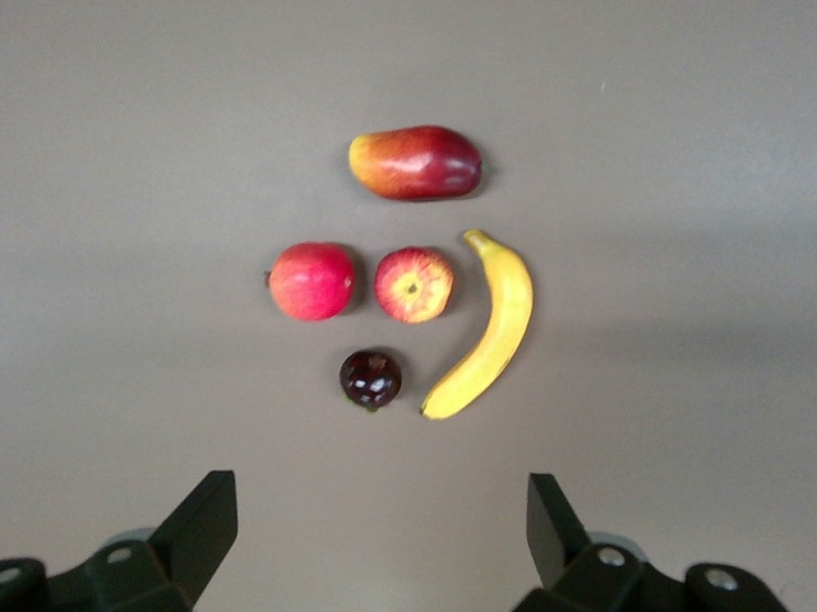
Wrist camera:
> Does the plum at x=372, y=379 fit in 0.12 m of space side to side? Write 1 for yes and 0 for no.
1
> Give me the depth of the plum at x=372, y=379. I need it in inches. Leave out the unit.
19
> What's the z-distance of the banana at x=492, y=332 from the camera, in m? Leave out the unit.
0.46
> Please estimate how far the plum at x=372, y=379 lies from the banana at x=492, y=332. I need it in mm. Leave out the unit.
122
